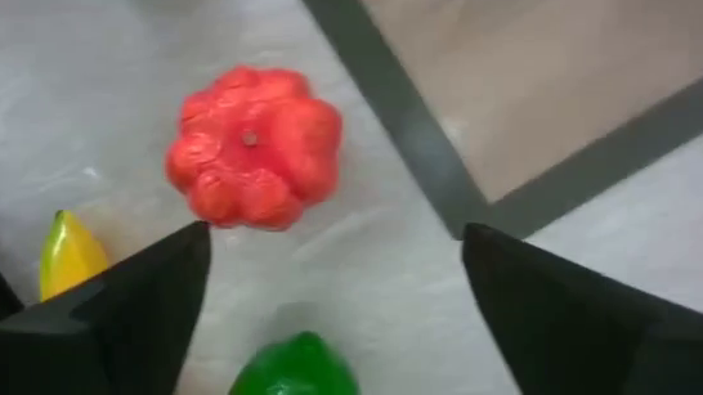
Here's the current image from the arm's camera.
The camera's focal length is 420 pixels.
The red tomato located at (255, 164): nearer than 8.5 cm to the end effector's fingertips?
yes
